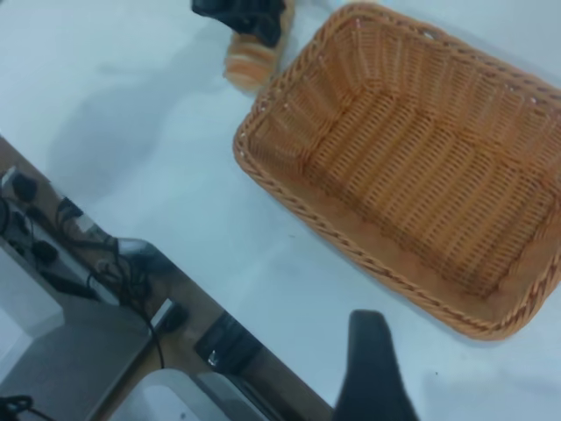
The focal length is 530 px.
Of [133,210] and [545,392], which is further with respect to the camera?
[133,210]

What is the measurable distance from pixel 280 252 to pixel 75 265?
1482 millimetres

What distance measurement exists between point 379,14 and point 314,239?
0.230m

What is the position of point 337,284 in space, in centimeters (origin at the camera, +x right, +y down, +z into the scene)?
(6.2, 7.1, 54.3)

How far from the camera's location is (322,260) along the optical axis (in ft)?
1.822

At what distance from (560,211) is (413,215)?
12.6 centimetres

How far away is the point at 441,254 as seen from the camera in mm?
503

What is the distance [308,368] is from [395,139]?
24.8cm

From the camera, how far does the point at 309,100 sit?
0.549 meters

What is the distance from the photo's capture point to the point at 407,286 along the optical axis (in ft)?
1.417

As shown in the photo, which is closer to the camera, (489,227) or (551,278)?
(551,278)

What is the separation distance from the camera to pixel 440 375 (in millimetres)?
491

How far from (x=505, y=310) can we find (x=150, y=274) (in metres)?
1.511

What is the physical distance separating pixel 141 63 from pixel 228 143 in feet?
0.597

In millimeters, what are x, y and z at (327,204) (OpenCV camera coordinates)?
(51, -10, 526)

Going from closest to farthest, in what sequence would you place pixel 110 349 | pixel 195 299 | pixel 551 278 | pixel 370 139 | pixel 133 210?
1. pixel 551 278
2. pixel 370 139
3. pixel 133 210
4. pixel 110 349
5. pixel 195 299

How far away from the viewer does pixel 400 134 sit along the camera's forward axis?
548 millimetres

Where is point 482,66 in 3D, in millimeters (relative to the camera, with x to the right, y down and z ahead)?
(179, -129, 466)

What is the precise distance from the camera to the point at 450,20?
0.586 meters

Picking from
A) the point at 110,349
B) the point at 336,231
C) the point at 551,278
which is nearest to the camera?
the point at 551,278

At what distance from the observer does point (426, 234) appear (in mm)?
512

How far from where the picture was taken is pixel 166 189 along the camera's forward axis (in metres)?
0.638

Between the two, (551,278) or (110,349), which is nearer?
(551,278)
